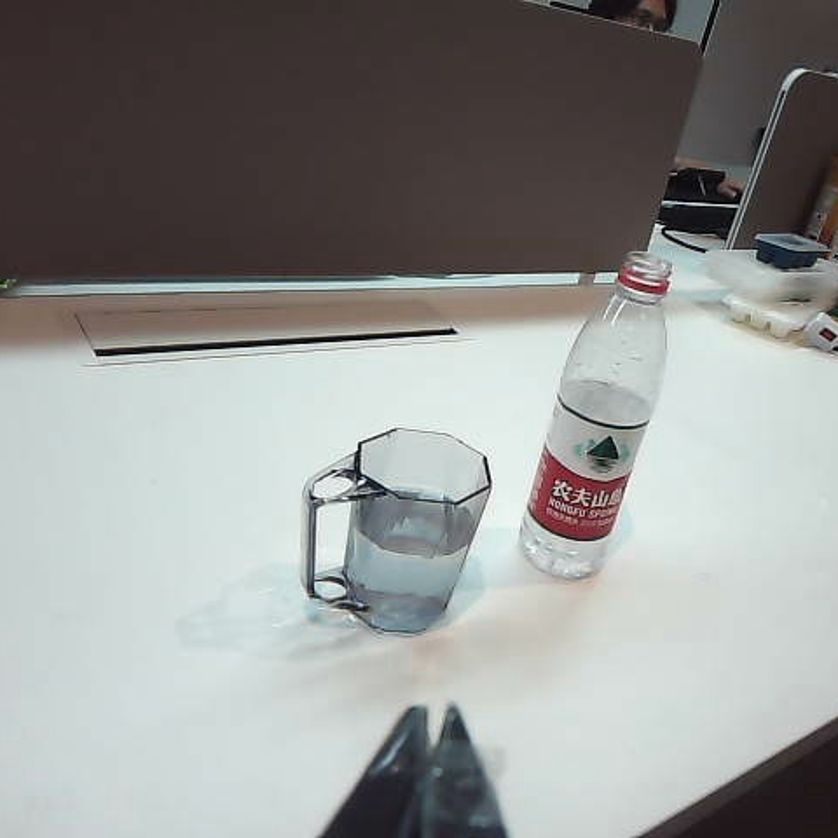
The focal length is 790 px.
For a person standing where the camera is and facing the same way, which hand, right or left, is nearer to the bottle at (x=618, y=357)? right
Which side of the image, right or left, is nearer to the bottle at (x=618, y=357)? right
